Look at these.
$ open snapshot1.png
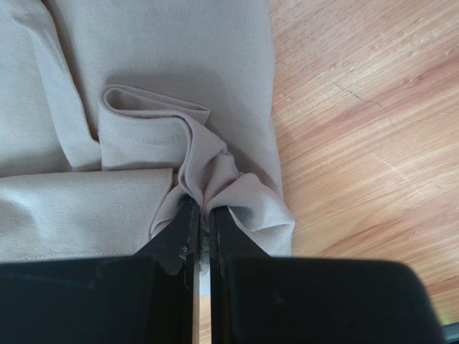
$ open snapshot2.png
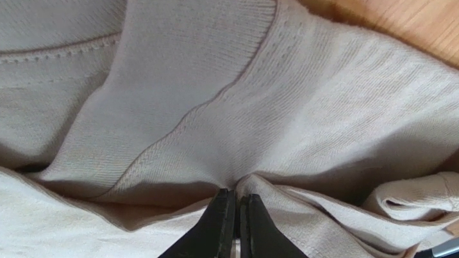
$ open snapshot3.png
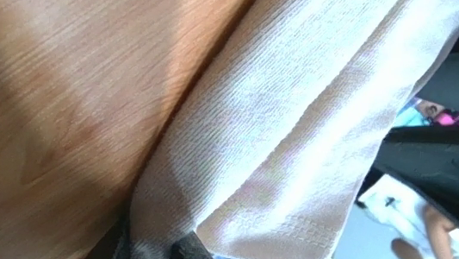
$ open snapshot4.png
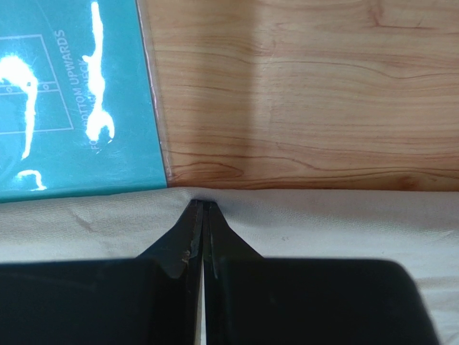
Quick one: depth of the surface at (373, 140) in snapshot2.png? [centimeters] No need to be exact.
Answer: 13 cm
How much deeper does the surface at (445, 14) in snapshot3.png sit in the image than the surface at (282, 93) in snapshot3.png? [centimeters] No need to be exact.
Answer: 4 cm
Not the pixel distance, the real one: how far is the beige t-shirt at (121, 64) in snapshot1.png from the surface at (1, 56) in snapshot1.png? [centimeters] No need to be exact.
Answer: 6 cm
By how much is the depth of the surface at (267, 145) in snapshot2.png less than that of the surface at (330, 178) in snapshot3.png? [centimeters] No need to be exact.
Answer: 5 cm
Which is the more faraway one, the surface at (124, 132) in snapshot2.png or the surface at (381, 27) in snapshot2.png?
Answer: The surface at (124, 132) in snapshot2.png
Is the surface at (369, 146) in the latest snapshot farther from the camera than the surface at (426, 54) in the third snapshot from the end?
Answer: Yes
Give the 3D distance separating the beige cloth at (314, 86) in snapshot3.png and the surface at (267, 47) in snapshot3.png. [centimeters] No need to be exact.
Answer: 2 cm
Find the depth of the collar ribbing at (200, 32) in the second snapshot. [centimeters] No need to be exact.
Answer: 8 cm
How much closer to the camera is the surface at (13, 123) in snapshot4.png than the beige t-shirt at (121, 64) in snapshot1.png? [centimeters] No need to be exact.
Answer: 3 cm
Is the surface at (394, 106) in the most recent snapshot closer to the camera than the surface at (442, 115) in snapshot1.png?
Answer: Yes
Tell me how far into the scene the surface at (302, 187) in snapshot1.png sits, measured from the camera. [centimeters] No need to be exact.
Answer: 20 cm
